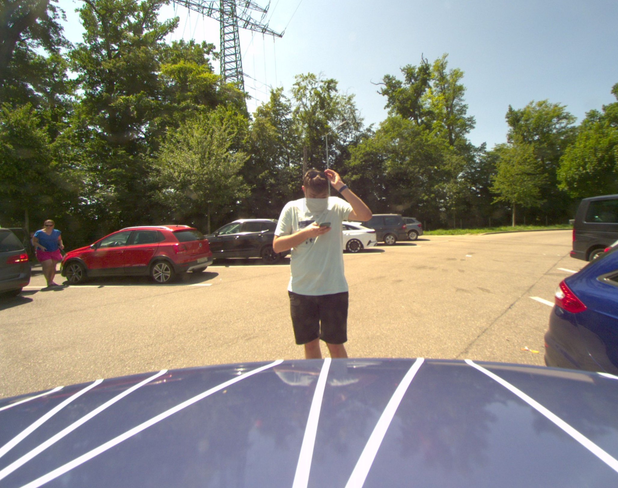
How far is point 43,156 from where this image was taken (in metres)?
13.1

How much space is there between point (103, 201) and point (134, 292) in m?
17.8

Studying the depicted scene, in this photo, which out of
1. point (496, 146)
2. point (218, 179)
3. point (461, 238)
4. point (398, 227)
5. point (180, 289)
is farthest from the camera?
point (496, 146)

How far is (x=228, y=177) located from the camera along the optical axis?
650 inches

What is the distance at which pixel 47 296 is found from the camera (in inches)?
282

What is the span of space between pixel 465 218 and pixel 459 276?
3135 cm

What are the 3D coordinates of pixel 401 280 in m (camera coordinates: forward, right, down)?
(7.06, 2.45, 0.94)

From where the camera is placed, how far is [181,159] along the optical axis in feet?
55.6

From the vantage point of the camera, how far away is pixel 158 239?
23.9 feet

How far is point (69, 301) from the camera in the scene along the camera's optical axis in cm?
672

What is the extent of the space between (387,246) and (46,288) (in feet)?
42.2

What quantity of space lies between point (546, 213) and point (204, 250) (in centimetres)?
4319

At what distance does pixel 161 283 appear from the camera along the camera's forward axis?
283 inches

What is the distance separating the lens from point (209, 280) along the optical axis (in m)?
8.15

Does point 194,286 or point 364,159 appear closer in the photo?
point 194,286

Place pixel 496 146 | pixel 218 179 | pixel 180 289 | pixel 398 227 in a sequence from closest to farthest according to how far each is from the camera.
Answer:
pixel 180 289, pixel 398 227, pixel 218 179, pixel 496 146

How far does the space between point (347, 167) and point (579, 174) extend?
21.0 m

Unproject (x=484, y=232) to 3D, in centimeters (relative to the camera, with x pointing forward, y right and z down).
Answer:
(2101, 1428, -93)

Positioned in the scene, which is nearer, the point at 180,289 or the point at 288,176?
the point at 180,289

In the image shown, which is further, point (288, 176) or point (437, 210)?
point (437, 210)

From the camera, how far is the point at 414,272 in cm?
797

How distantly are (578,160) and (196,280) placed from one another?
108 ft

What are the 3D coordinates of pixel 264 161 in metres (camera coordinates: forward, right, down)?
(24.31, -3.86, -7.47)
